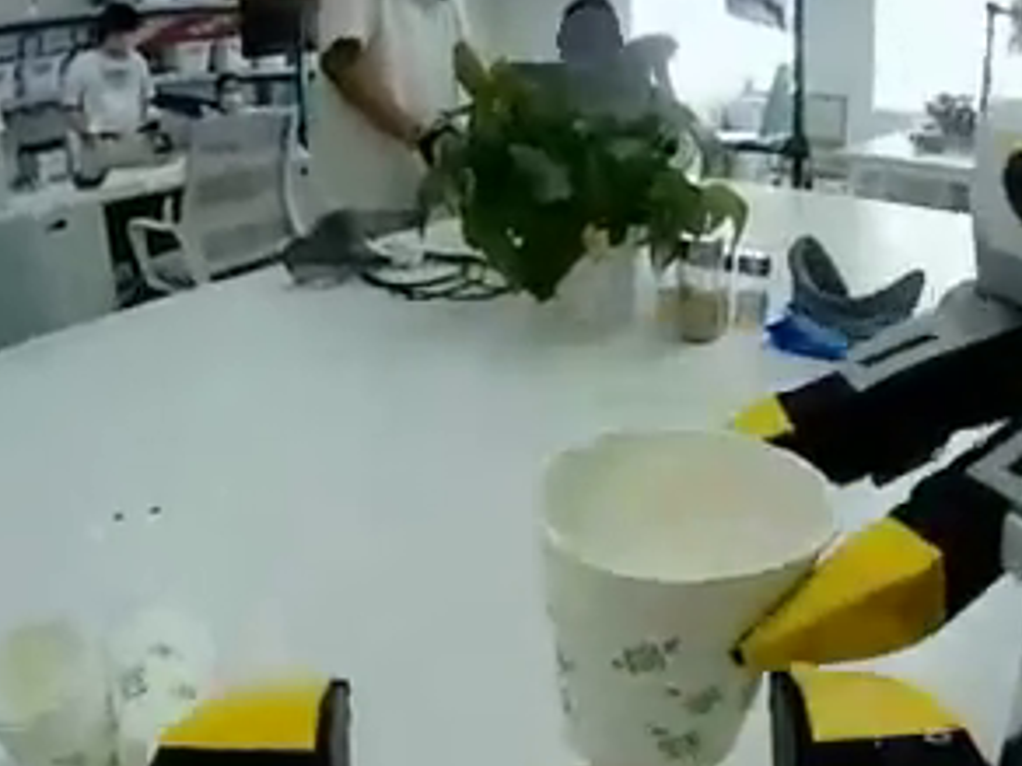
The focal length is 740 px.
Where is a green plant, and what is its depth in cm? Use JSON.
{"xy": [551, 180], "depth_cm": 79.3}
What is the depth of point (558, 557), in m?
0.164
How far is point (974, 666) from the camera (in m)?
0.363
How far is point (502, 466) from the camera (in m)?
0.614
